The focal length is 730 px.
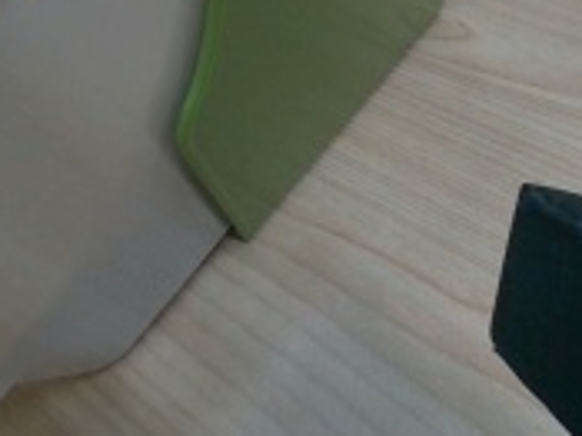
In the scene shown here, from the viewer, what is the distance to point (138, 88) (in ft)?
0.363

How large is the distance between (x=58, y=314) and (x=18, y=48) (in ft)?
0.230

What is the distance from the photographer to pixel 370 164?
21.4 centimetres

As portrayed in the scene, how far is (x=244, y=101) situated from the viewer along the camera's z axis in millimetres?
141

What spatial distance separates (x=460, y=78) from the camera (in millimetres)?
239

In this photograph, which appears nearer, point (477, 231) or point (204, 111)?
point (204, 111)

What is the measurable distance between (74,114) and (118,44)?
10mm

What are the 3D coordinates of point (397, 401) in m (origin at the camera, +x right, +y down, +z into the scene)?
(0.023, 0.041, 0.172)

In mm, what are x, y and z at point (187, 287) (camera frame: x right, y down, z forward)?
(-26, 18, 182)

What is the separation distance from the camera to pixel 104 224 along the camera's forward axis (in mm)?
126

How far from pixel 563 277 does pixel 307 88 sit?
0.092 meters

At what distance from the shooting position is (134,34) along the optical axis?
0.284 ft

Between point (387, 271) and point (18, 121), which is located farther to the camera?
point (387, 271)

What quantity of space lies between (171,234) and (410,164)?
8.7 centimetres

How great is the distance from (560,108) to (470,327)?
86 millimetres

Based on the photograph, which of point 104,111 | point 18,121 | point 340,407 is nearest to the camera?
point 18,121

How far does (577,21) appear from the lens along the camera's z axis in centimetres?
26.2

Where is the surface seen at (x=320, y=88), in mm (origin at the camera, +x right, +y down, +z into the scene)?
(7, -32, 180)

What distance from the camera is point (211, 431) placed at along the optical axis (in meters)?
0.162

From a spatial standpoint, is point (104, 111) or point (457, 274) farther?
point (457, 274)

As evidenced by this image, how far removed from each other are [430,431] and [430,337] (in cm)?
2.3

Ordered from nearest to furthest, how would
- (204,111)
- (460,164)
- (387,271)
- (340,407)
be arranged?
(204,111) → (340,407) → (387,271) → (460,164)

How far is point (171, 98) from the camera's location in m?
0.121
